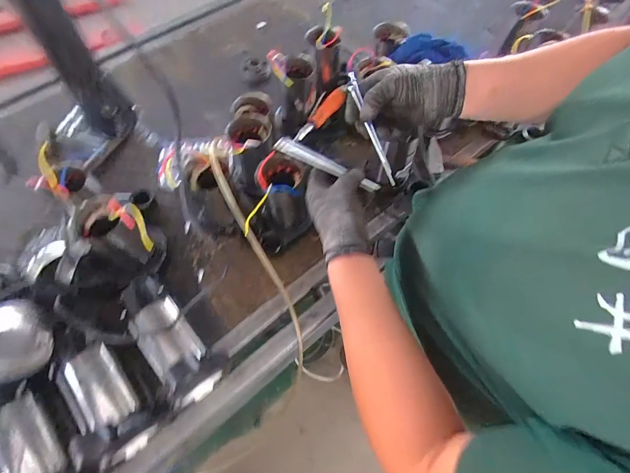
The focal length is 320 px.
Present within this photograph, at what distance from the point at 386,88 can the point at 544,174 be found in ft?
0.757

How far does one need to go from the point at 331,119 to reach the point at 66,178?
0.600 meters

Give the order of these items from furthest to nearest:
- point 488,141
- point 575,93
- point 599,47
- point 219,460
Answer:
point 219,460, point 488,141, point 599,47, point 575,93

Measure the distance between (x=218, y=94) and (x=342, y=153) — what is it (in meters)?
0.448

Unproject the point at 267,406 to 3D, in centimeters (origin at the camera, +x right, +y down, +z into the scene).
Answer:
(-18.1, 64.5, 121.4)

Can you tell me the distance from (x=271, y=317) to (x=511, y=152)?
509mm

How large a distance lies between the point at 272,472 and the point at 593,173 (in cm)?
134.7

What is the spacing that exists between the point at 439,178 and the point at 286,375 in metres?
0.933

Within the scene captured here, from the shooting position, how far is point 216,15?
1.107 metres

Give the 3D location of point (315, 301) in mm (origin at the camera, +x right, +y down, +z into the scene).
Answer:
(2, 139, 688)

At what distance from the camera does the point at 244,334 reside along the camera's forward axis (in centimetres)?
64.6

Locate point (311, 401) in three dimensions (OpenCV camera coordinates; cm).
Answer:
(-1.4, 65.2, 126.5)

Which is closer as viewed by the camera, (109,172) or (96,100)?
(96,100)

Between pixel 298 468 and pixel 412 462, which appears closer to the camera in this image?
pixel 412 462

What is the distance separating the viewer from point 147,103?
0.864 metres

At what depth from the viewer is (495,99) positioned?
0.435 meters

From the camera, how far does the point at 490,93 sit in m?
0.425

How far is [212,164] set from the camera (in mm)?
624

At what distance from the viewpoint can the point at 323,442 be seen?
1231mm

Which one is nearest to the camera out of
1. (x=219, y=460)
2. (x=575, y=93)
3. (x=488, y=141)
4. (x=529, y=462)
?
(x=529, y=462)

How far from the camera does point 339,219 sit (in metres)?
0.393

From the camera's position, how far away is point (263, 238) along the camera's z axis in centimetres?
71.8

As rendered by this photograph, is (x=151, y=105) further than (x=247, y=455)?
No
